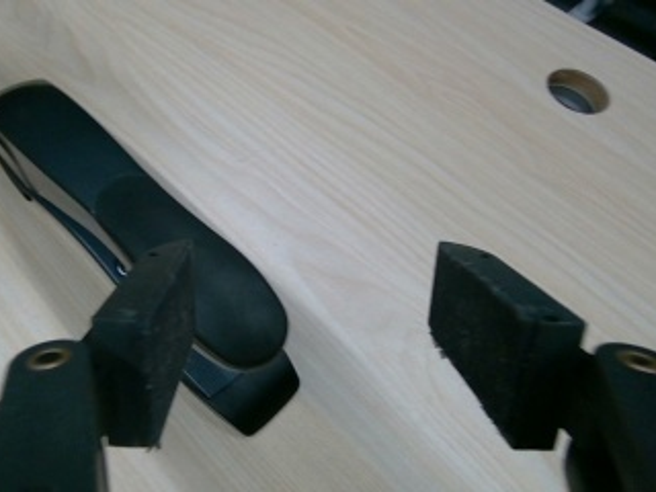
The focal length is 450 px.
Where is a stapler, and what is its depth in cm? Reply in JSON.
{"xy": [74, 171], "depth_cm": 18.5}
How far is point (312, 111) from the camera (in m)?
0.319
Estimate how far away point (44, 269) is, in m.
0.253
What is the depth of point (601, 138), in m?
0.324
